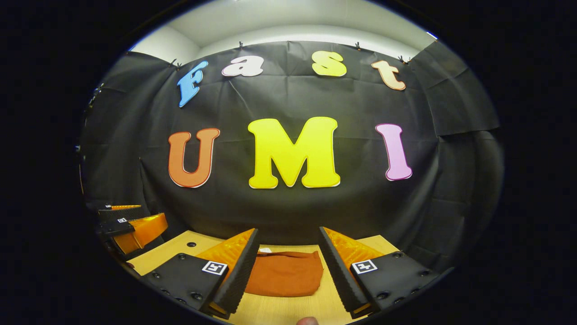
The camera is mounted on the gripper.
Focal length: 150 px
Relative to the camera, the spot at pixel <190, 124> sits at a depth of 561 mm.
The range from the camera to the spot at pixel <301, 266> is 417 mm.
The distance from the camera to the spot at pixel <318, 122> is 553 mm.
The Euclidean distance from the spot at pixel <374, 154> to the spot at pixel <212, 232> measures 892 mm.
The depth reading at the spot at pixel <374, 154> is 538 mm.
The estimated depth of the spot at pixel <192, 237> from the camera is 558 mm.
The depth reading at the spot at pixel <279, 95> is 579 mm.
